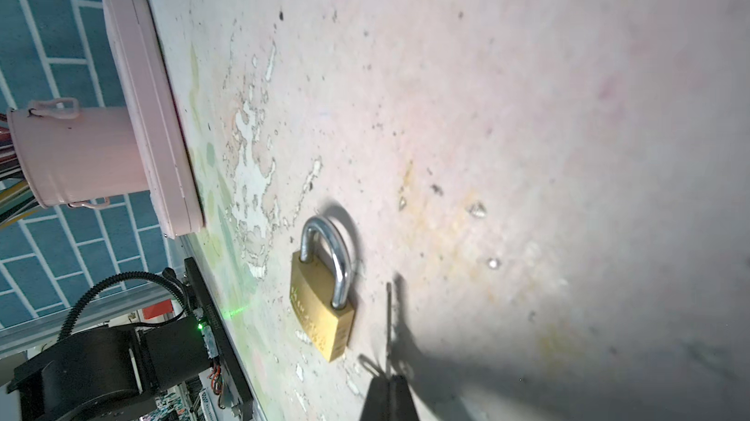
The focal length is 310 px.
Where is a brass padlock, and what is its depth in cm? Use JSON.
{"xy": [323, 310], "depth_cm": 11.3}
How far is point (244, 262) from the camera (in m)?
0.223
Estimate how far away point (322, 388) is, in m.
0.160
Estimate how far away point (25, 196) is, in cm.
29.0
